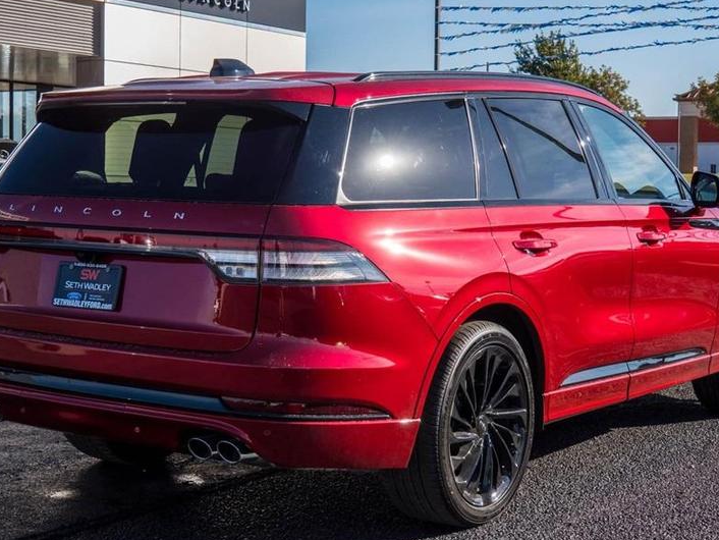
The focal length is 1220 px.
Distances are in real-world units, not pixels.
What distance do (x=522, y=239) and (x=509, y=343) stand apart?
1.45 feet

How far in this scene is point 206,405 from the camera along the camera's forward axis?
164 inches

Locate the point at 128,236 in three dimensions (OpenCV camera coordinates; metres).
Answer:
(-0.82, -0.12, 4.33)

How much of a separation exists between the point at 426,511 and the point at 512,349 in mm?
740

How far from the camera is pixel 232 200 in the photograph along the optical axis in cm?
425

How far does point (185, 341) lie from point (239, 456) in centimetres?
44

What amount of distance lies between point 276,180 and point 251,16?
28.8 m

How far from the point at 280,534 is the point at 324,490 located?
669 mm

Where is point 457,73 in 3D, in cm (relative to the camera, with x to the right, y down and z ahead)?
(42, -84, 519)

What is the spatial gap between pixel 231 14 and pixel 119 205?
91.9ft

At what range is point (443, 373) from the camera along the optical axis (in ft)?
14.8

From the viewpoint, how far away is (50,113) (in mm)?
4915

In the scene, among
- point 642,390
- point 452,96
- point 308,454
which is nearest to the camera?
point 308,454

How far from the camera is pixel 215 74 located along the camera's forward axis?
17.0ft

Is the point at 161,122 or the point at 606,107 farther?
the point at 606,107

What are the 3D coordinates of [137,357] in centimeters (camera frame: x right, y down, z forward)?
(-78, 31, 429)

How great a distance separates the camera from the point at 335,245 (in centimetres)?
416

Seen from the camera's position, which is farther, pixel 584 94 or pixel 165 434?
pixel 584 94

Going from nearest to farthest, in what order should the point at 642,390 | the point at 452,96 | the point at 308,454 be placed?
1. the point at 308,454
2. the point at 452,96
3. the point at 642,390

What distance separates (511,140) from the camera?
5287 mm

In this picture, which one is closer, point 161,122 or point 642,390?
point 161,122

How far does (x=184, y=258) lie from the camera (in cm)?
423

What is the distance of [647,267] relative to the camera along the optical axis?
230 inches
